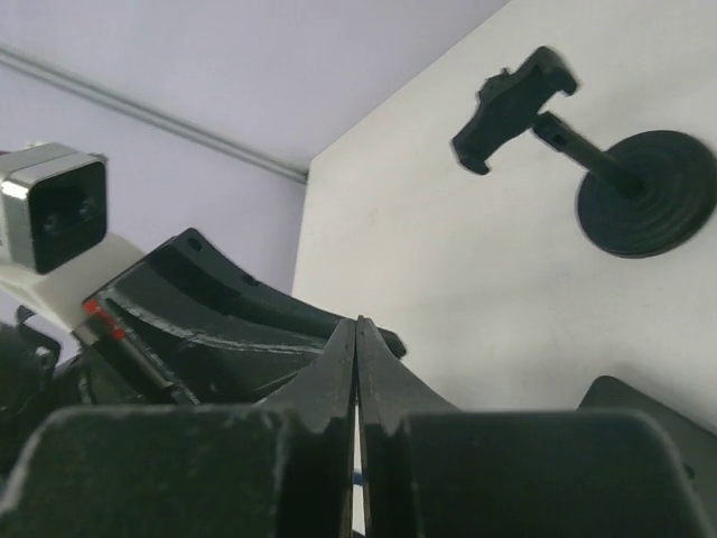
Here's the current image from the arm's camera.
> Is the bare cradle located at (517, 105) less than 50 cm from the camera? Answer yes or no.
Yes
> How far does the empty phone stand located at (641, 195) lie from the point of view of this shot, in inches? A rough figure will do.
14 in
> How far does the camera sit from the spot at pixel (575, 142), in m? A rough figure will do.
0.31 m
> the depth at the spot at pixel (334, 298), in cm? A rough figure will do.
78 cm
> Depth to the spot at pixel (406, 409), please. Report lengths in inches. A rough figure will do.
3 in
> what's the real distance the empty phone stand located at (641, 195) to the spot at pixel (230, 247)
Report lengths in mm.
784 mm
